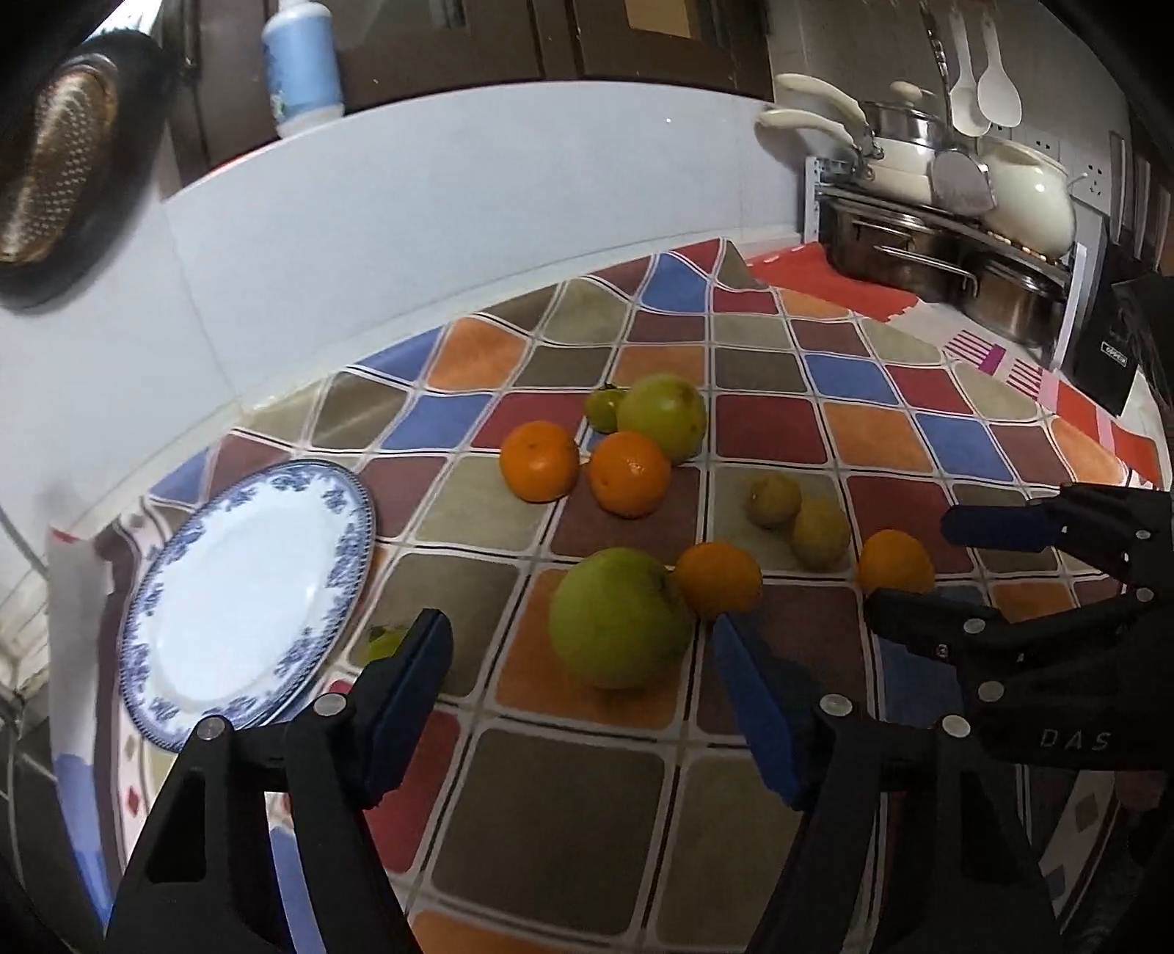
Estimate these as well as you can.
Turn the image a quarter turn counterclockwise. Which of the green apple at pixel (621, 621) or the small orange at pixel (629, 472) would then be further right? the green apple
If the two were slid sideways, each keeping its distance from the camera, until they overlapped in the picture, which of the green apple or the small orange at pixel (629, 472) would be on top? the green apple
